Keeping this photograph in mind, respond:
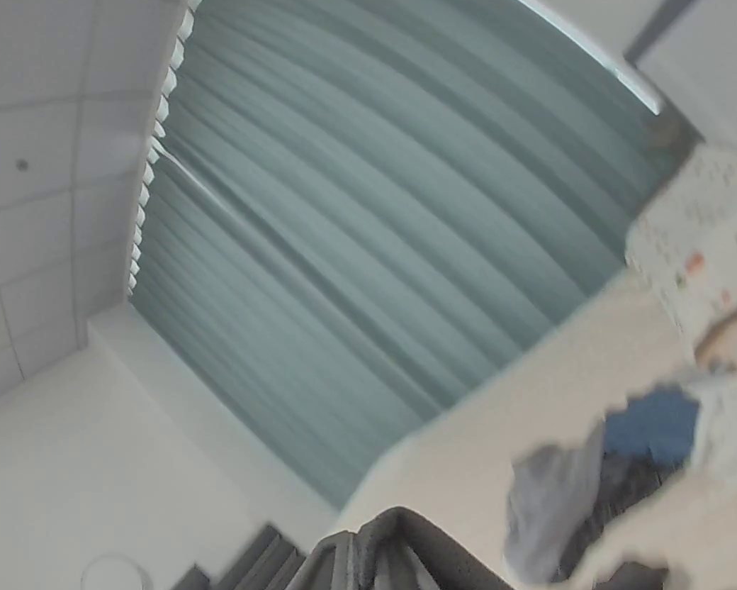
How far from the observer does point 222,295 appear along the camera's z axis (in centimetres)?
251.4

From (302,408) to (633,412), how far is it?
2.374 m

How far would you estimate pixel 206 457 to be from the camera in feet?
8.723

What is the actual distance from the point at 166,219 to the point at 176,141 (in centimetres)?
59.6

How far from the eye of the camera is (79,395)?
2.646 metres

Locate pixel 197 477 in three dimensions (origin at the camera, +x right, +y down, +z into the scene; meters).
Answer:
(-1.478, 1.543, 2.710)

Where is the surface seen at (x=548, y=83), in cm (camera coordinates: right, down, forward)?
(69.8, -83.8, 127.3)

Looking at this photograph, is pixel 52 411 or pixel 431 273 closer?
pixel 431 273

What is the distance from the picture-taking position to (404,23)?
1404 millimetres

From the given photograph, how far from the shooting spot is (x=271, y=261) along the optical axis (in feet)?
7.186

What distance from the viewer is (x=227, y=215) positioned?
2.213m

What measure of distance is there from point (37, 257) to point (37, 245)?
10.2cm

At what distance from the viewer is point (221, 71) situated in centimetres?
185.3

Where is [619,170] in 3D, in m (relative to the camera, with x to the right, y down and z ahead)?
(0.977, -0.508, 1.264)

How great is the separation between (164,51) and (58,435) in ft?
9.962

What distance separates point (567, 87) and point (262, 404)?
2783mm

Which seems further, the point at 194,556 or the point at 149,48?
the point at 194,556

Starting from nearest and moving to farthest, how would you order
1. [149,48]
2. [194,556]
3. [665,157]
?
[665,157] → [149,48] → [194,556]

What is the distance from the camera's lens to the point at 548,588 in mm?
413

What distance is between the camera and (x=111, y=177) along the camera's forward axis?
7.149ft

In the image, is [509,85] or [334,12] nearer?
[509,85]

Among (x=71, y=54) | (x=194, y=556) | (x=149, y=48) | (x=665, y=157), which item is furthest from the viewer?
(x=194, y=556)

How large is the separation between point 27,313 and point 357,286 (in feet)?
8.285
